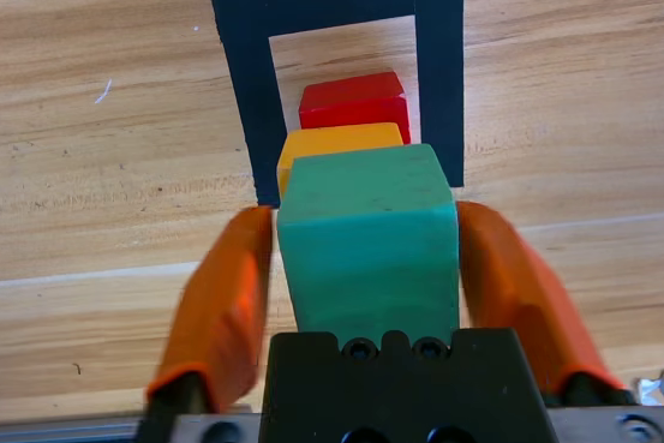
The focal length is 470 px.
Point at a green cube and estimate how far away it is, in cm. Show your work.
Pixel: (365, 229)
Opposite edges: (279, 239), (457, 229)
Size in the image = √((457 - 279)² + (239 - 229)²) = 178 px
Actual size ≈ 4.0 cm
Distance = focal length × actual size / size in the image = 470 × 4.0 / 178 = 10.6 cm
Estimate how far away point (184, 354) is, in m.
0.090
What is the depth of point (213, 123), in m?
0.219
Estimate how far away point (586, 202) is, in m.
0.235
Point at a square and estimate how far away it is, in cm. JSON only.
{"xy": [431, 48], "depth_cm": 20.2}
